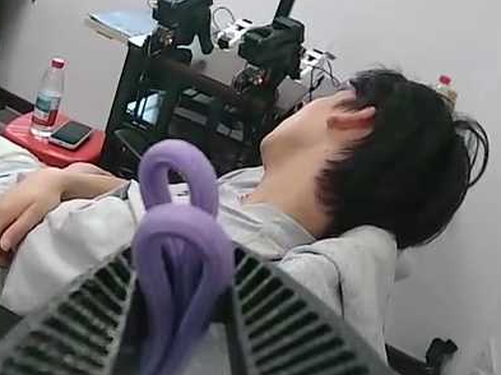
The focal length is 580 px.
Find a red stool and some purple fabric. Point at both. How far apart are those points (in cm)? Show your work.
Red stool: at (88, 151), depth ≈ 157.6 cm
Purple fabric: at (182, 248), depth ≈ 11.8 cm
Gap in the image plane ≈ 36.2 cm
Depth gap = 157.6 − 11.8 = 145.8 cm
Distance = √(gap in the image plane² + depth gap²) = √(36.2² + 145.8²) = 150.2 cm
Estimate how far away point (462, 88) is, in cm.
196.3
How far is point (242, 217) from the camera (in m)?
0.667
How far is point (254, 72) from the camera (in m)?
1.231
